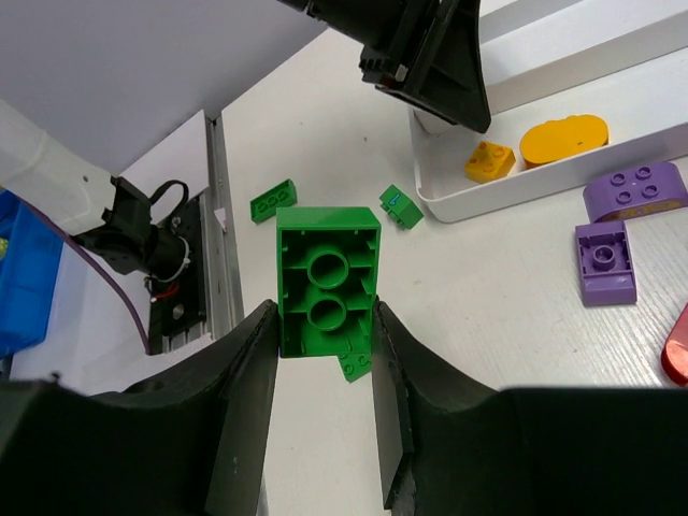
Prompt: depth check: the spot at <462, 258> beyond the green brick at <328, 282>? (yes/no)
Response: yes

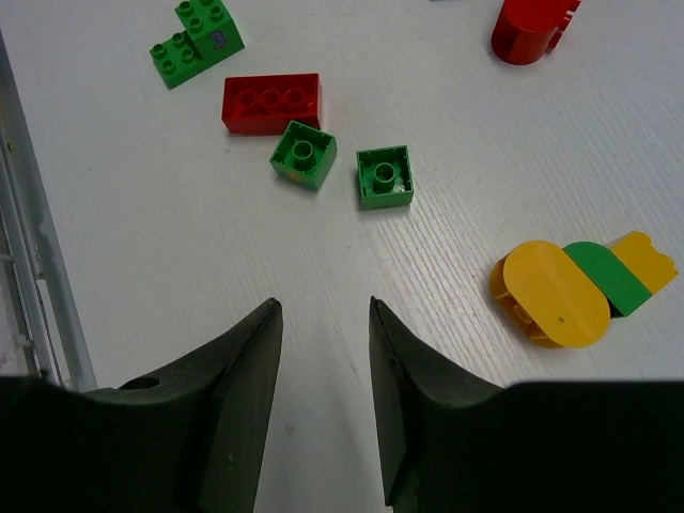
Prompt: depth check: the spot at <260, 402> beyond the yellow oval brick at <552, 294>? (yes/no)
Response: no

